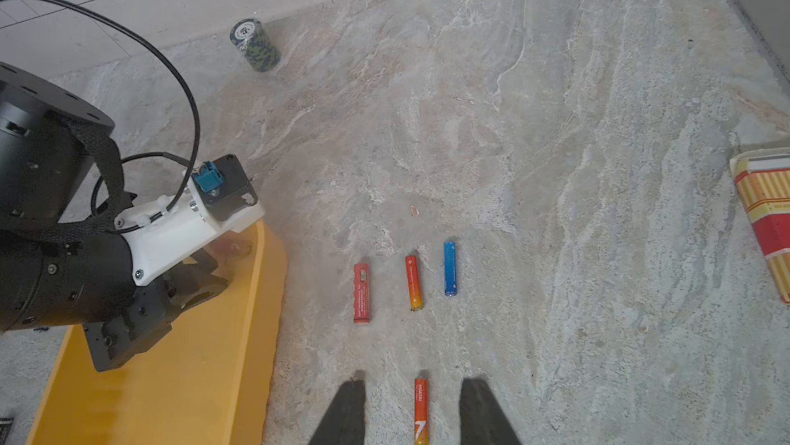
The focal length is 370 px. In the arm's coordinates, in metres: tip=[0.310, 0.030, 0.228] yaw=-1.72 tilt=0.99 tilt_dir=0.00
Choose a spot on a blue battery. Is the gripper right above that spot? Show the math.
Blue battery: pixel (448, 246)
Going straight down, the gripper lands at: (476, 405)
Offset right in the picture: about -0.015 m
Offset up in the picture: about 0.113 m
Picture right, in the arm's axes = (cos(yaw), sin(yaw)) = (cos(-1.72), sin(-1.72)) = (-0.149, -0.989)
Picture up, in the arm's axes = (-sin(yaw), cos(yaw)) = (0.989, -0.149)
Move = offset right * picture right + offset up * picture up = -0.015 * (-0.149, -0.989) + 0.113 * (0.989, -0.149) = (0.114, -0.002) m
Goal = tip + move = (0.310, 0.030) + (0.114, -0.002) = (0.424, 0.028) m
Distance to move = sqrt(0.114^2 + (-0.002)^2) = 0.114 m
Lined up (within 0.02 m)? 0.114 >= 0.02, so no
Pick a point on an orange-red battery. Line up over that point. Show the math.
Orange-red battery: pixel (411, 260)
Going straight down, the gripper lands at: (476, 405)
Offset right in the picture: about -0.049 m
Offset up in the picture: about 0.104 m
Picture right, in the arm's axes = (cos(yaw), sin(yaw)) = (cos(-1.72), sin(-1.72)) = (-0.149, -0.989)
Picture up, in the arm's axes = (-sin(yaw), cos(yaw)) = (0.989, -0.149)
Move = offset right * picture right + offset up * picture up = -0.049 * (-0.149, -0.989) + 0.104 * (0.989, -0.149) = (0.110, 0.033) m
Goal = tip + move = (0.310, 0.030) + (0.110, 0.033) = (0.420, 0.063) m
Distance to move = sqrt(0.110^2 + 0.033^2) = 0.115 m
Lined up already (within 0.02 m)? 0.115 >= 0.02, so no
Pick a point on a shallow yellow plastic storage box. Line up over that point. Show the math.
Shallow yellow plastic storage box: pixel (151, 427)
Going straight down, the gripper lands at: (476, 405)
Offset right in the picture: about -0.283 m
Offset up in the picture: about -0.017 m
Picture right, in the arm's axes = (cos(yaw), sin(yaw)) = (cos(-1.72), sin(-1.72)) = (-0.149, -0.989)
Picture up, in the arm's axes = (-sin(yaw), cos(yaw)) = (0.989, -0.149)
Move = offset right * picture right + offset up * picture up = -0.283 * (-0.149, -0.989) + (-0.017) * (0.989, -0.149) = (0.025, 0.282) m
Goal = tip + move = (0.310, 0.030) + (0.025, 0.282) = (0.335, 0.312) m
Distance to move = sqrt(0.025^2 + 0.282^2) = 0.283 m
Lined up already (within 0.02 m)? 0.283 >= 0.02, so no
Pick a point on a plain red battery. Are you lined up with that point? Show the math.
Plain red battery: pixel (363, 267)
Going straight down, the gripper lands at: (476, 405)
Offset right in the picture: about -0.093 m
Offset up in the picture: about 0.100 m
Picture right, in the arm's axes = (cos(yaw), sin(yaw)) = (cos(-1.72), sin(-1.72)) = (-0.149, -0.989)
Picture up, in the arm's axes = (-sin(yaw), cos(yaw)) = (0.989, -0.149)
Move = offset right * picture right + offset up * picture up = -0.093 * (-0.149, -0.989) + 0.100 * (0.989, -0.149) = (0.113, 0.077) m
Goal = tip + move = (0.310, 0.030) + (0.113, 0.077) = (0.423, 0.107) m
Distance to move = sqrt(0.113^2 + 0.077^2) = 0.137 m
Lined up (within 0.02 m)? 0.137 >= 0.02, so no
